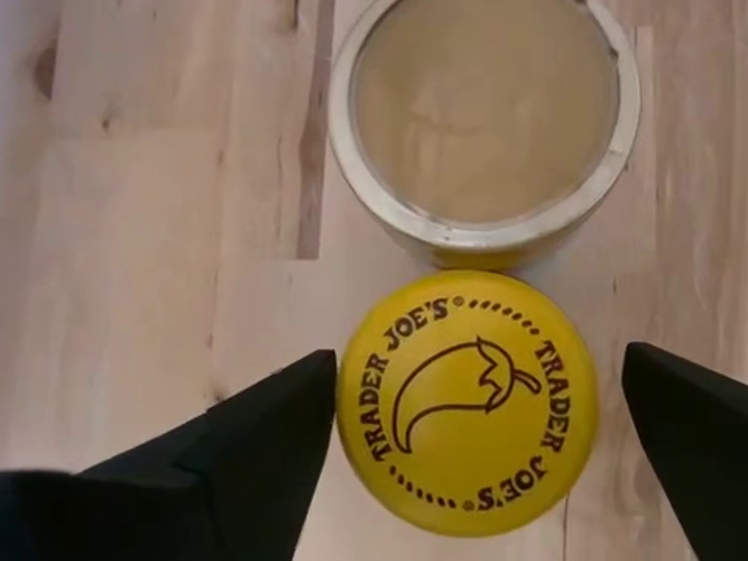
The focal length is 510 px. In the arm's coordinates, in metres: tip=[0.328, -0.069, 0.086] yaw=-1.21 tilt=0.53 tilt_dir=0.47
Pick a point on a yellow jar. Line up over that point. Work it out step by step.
Yellow jar: pixel (466, 402)
Going straight down, the gripper lands at: (482, 373)
Error right in the image ≈ -0.003 m
Error up in the image ≈ -0.005 m
Image right, in the arm's axes = (cos(yaw), sin(yaw)) = (cos(-1.21), sin(-1.21)) = (0.353, -0.936)
Image up, in the arm's axes = (-sin(yaw), cos(yaw)) = (0.936, 0.353)
Move = error right * image right + error up * image up = -0.003 * (0.353, -0.936) + (-0.005) * (0.936, 0.353) = (-0.006, 0.001) m
New position = tip + move = (0.328, -0.069) + (-0.006, 0.001) = (0.322, -0.068) m
Distance to move = sqrt((-0.006)^2 + 0.001^2) = 0.006 m
Lined up already (within 0.02 m)? 0.006 < 0.02, so yes
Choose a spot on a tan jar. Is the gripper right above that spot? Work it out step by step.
Tan jar: pixel (480, 122)
Going straight down, the gripper lands at: (482, 373)
Error right in the image ≈ 0.001 m
Error up in the image ≈ 0.047 m
Image right, in the arm's axes = (cos(yaw), sin(yaw)) = (cos(-1.21), sin(-1.21)) = (0.353, -0.936)
Image up, in the arm's axes = (-sin(yaw), cos(yaw)) = (0.936, 0.353)
Move = error right * image right + error up * image up = 0.001 * (0.353, -0.936) + 0.047 * (0.936, 0.353) = (0.044, 0.016) m
New position = tip + move = (0.328, -0.069) + (0.044, 0.016) = (0.372, -0.053) m
Distance to move = sqrt(0.044^2 + 0.016^2) = 0.047 m
Lined up (within 0.02 m)? 0.047 >= 0.02, so no
